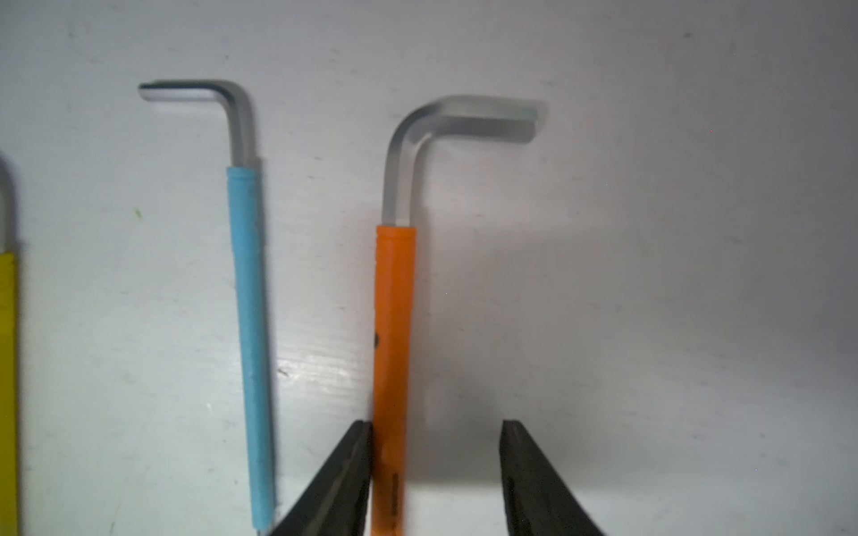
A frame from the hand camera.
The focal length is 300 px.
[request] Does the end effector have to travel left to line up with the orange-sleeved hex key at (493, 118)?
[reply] no
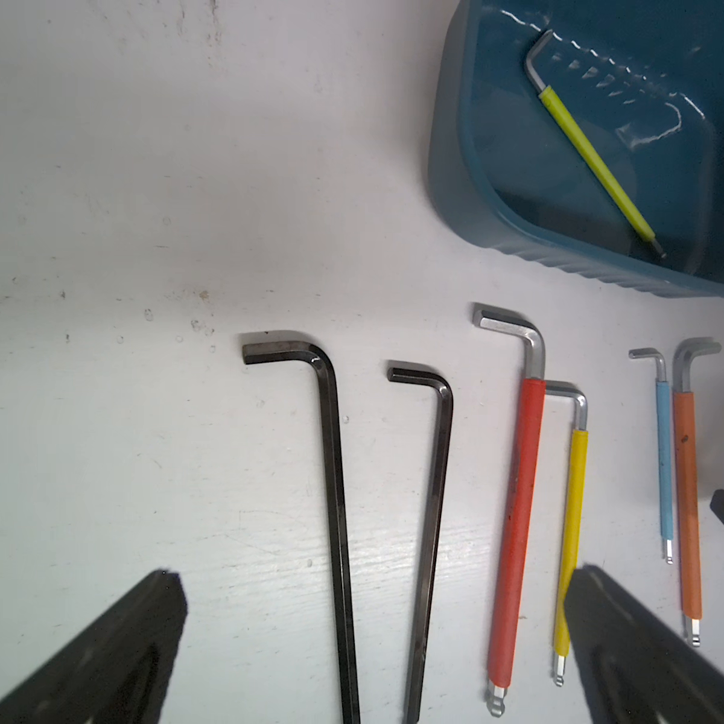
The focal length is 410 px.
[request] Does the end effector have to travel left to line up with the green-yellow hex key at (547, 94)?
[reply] no
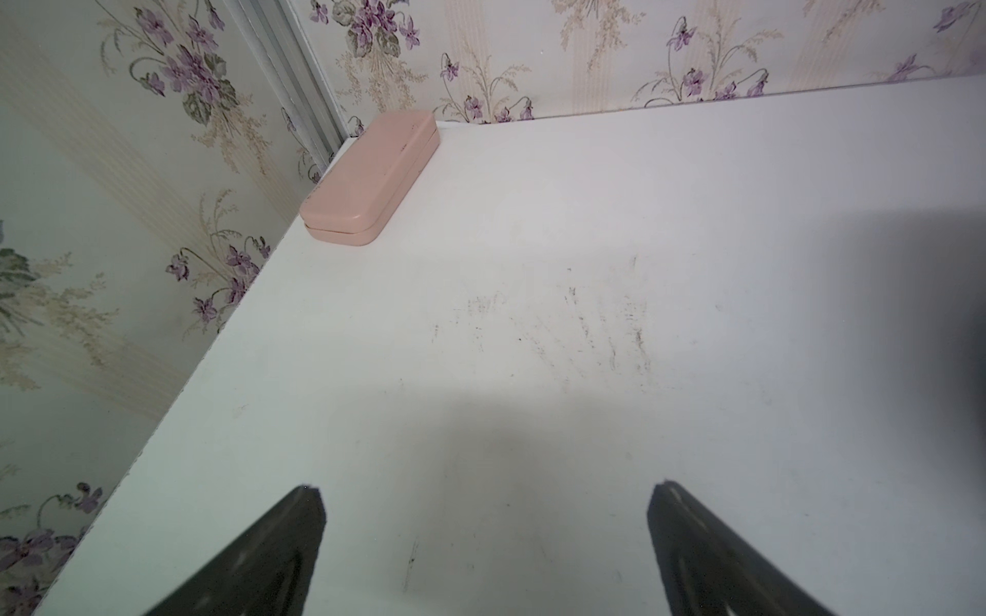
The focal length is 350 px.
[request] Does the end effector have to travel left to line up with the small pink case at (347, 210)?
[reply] yes
